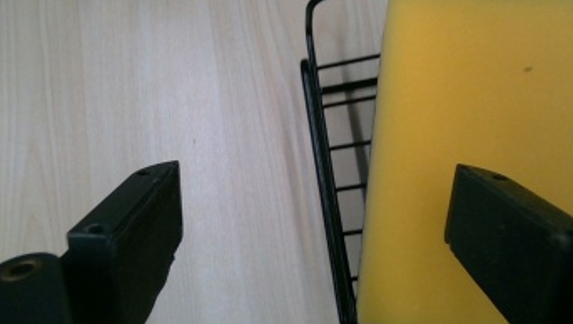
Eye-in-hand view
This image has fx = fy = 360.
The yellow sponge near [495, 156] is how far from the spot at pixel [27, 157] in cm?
23.9 centimeters
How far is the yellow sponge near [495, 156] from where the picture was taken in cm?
10.9 centimeters
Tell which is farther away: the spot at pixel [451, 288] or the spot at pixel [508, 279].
The spot at pixel [451, 288]
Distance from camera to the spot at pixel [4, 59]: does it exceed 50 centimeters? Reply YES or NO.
NO
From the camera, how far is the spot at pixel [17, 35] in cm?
22.3 centimeters
